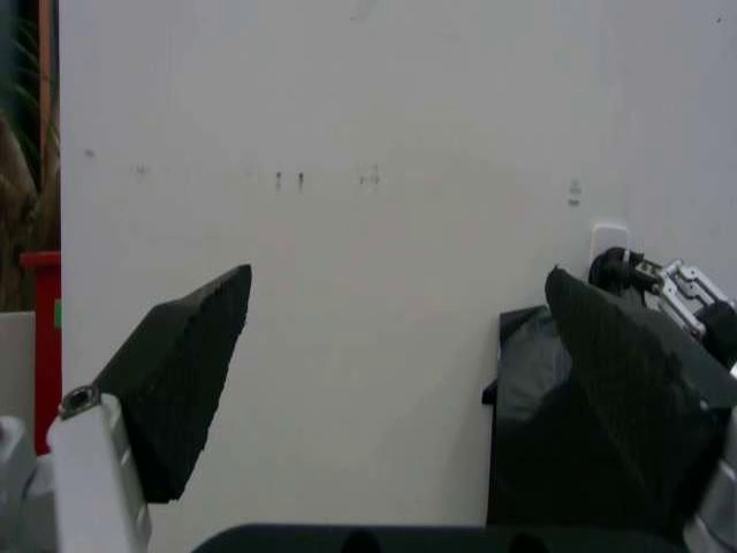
1. Taking 20 centimetres as the threshold, is point (462, 434) beyond it from the camera? (yes/no)
yes
2. Taking 80 centimetres as the threshold, is point (173, 130) beyond it from the camera? (yes/no)
no
3. Taking 100 centimetres as the threshold, is point (651, 116) beyond it from the camera? (yes/no)
no
4. Taking 4 centimetres as the threshold, is point (668, 355) beyond it from the camera? (yes/no)
yes
5. Taking 90 centimetres as the threshold, is point (328, 290) beyond it from the camera? (yes/no)
no
